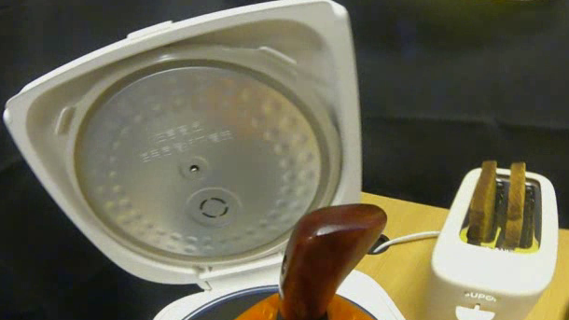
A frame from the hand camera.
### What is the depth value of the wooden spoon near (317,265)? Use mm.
88 millimetres

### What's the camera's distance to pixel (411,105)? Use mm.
614 millimetres

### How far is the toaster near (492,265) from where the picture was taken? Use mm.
212 millimetres

